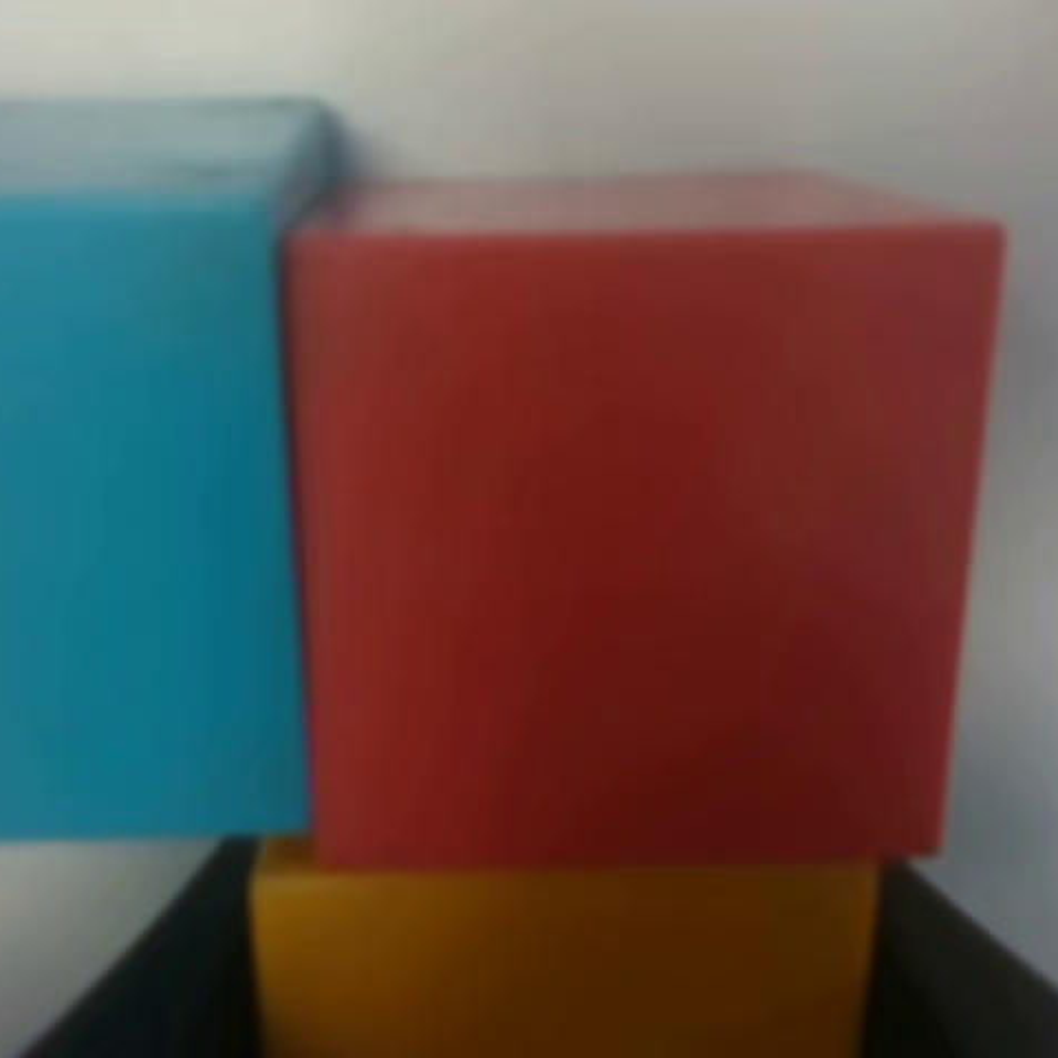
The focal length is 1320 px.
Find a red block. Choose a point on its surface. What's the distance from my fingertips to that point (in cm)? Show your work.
Where the fingertips would meet: at (525, 877), depth ≈ 12.0 cm
Red block: at (642, 435), depth ≈ 7.8 cm
Forward = object depth − fingertip depth = 7.8 − 12.0 = -4.2 cm
Right of the fingertips ≈ 0.5 cm
Down from the fingertips ≈ -3.7 cm
Total distance = √(forward² + right² + down²) = √((-4.2)² + 0.5² + (-3.7)²) = 5.6 cm
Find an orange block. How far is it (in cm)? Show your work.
Position in the image: (622, 964)
Edge pixels: (256, 948), (869, 948)
Span in the image = 869 − 256 = 613 px
Actual span ≈ 4.4 cm
Distance from the camera = focal length × actual span ÷ span in the image = 1320 × 4.4 ÷ 613 = 9.5 cm
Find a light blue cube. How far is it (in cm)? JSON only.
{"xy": [40, 638], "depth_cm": 8.3}
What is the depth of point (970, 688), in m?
0.135
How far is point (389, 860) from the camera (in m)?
0.089
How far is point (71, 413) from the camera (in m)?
0.077
